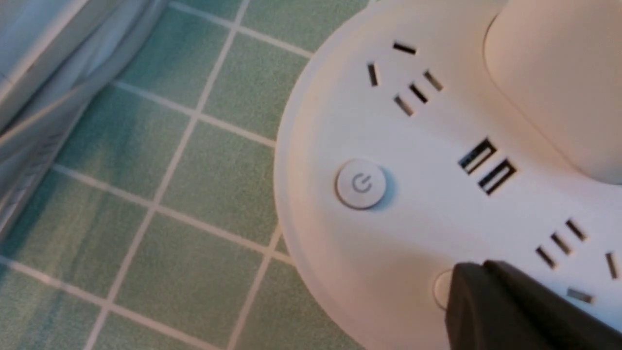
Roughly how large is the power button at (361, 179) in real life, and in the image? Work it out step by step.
Actual span ≈ 1.5 cm
Edges: (361, 159), (361, 209)
Span in the image = 209 − 159 = 50 px
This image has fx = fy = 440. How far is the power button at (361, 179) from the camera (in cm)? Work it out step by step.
Depth = focal length × actual span ÷ span in the image = 440 × 1.5 ÷ 50 = 13.2 cm
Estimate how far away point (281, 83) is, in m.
0.172
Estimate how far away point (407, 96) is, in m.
0.139
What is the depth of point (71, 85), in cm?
16.1
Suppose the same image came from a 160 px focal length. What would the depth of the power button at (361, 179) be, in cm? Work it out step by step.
Depth = focal length × actual span ÷ span in the image = 160 × 1.5 ÷ 50 = 4.8 cm
